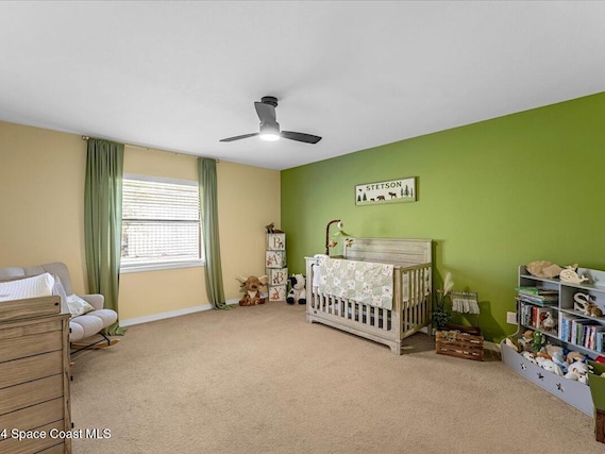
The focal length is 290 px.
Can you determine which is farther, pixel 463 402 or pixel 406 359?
pixel 406 359

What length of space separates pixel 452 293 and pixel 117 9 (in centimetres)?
370

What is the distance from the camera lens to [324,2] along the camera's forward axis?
4.80ft

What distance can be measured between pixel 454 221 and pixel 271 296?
3.24m

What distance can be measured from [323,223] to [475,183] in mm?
2366

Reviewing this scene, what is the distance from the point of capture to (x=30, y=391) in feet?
4.64

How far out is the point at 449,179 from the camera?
3.39m

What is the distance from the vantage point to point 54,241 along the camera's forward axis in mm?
3470

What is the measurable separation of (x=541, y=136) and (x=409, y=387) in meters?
2.62

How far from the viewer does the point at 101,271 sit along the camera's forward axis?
3.66 meters

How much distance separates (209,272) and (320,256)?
1.89 metres

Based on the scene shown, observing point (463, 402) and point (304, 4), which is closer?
point (304, 4)

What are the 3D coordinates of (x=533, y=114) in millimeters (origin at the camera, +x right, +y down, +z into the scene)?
(2250, -1098, 2791)

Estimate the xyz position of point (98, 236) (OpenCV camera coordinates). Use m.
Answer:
(-2.54, 0.12, 3.66)

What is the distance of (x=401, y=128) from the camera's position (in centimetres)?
337

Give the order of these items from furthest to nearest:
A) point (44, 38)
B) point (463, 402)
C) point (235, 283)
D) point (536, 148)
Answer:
point (235, 283)
point (536, 148)
point (463, 402)
point (44, 38)

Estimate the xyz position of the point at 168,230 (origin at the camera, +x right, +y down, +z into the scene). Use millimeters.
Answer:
(-2021, 48, 4431)

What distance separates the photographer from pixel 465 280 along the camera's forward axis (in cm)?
326

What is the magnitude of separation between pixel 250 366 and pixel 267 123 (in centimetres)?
221

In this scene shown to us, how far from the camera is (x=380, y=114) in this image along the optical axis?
2.95 metres

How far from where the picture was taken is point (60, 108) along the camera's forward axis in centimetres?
283

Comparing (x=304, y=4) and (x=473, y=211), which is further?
(x=473, y=211)

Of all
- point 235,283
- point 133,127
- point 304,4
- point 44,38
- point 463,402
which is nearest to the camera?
point 304,4
